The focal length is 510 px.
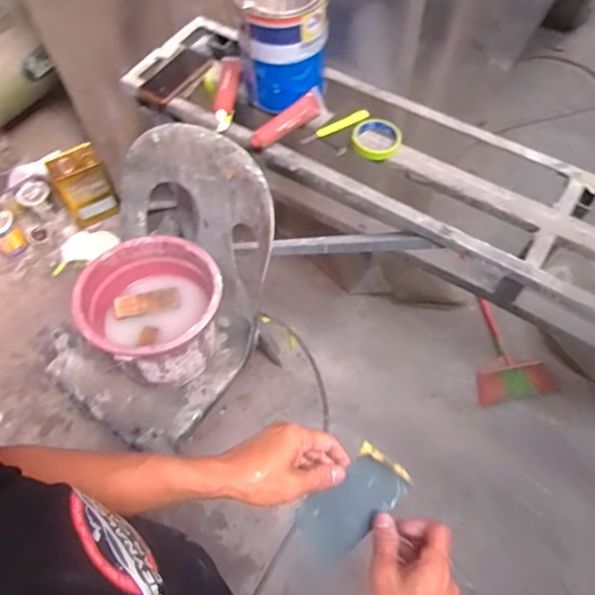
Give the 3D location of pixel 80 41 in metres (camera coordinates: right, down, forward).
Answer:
(-0.759, -0.894, 1.786)

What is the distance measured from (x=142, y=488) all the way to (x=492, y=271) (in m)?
1.081

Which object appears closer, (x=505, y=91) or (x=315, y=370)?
(x=315, y=370)

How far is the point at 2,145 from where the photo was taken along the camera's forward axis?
87.04 inches

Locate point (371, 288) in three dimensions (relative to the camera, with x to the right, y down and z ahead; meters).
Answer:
(0.257, -0.033, 1.771)

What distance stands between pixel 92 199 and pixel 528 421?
168.9 cm

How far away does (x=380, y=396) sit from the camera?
5.257ft

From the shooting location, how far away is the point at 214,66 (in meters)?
1.111

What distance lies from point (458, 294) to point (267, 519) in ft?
3.177

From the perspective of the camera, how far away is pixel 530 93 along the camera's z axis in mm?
2277

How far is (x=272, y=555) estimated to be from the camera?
1.386 m

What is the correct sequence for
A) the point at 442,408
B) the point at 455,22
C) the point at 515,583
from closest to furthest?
the point at 455,22 → the point at 515,583 → the point at 442,408

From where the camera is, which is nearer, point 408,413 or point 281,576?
point 281,576

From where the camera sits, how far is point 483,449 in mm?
1531

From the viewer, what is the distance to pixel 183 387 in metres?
1.136

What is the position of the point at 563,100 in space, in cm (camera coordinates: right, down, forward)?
(119.3, -88.6, 229.3)

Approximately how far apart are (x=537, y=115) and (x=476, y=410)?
1398mm

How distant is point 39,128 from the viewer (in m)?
2.276

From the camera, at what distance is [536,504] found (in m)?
1.451

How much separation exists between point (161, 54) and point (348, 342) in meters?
1.003

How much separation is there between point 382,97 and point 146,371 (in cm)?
75.1

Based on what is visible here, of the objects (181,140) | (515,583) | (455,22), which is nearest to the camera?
(181,140)
